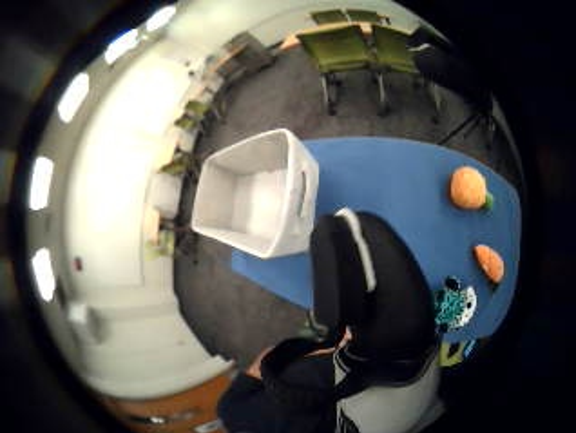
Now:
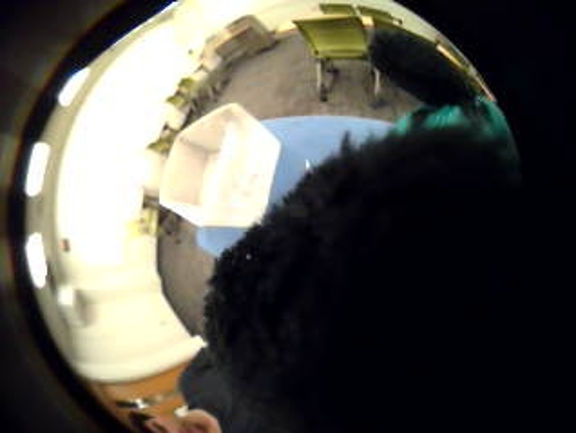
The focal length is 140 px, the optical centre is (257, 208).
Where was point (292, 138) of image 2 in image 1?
[327, 161]
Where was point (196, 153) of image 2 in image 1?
[226, 176]
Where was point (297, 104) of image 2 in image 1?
[307, 119]
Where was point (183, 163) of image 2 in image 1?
[214, 188]
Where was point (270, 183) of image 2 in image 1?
[313, 206]
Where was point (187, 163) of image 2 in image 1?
[218, 188]
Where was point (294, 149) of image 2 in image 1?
[330, 172]
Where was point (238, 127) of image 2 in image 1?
[292, 156]
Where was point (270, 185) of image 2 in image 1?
[313, 208]
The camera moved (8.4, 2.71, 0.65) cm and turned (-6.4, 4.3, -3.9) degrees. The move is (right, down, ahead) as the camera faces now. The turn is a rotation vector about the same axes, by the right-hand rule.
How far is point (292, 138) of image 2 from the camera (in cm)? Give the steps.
Same point in image 1: (327, 161)
Lens distortion: too large to triangulate
Depth ≈ 32.5 cm
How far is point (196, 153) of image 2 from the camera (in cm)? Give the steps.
Same point in image 1: (226, 176)
Lens distortion: too large to triangulate
Depth ≈ 48.3 cm
